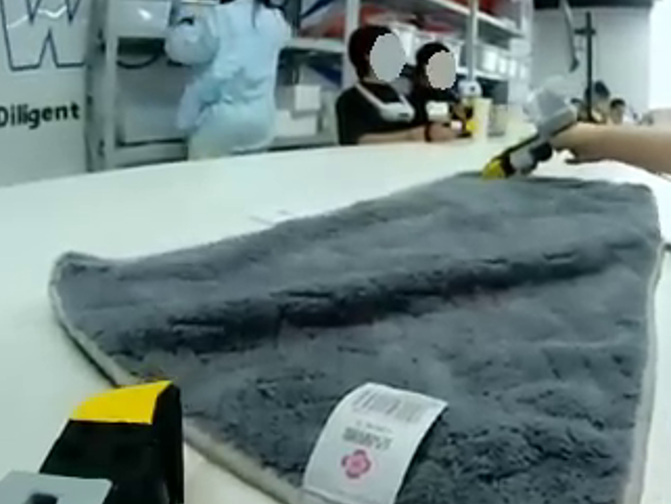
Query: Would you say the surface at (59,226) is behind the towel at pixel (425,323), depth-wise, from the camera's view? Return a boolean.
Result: True
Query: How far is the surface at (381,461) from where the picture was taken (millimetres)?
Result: Around 117 millimetres
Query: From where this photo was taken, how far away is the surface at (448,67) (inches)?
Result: Around 94.3 inches
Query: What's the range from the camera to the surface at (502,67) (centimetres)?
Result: Around 377.0 centimetres
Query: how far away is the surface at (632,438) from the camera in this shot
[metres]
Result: Around 0.111 metres
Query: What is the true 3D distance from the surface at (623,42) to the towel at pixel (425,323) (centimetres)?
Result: Around 600.1 centimetres
